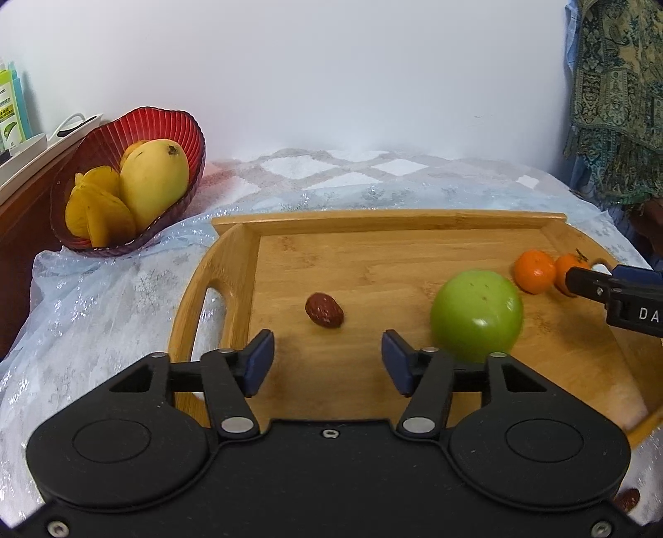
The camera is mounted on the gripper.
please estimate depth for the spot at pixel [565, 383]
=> ~154 mm
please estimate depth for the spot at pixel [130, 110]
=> ~422 mm
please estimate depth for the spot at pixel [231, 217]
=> ~262 mm
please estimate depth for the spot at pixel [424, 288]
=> ~223 mm
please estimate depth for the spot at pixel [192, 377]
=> ~91 mm
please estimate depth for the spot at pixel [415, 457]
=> ~49 mm
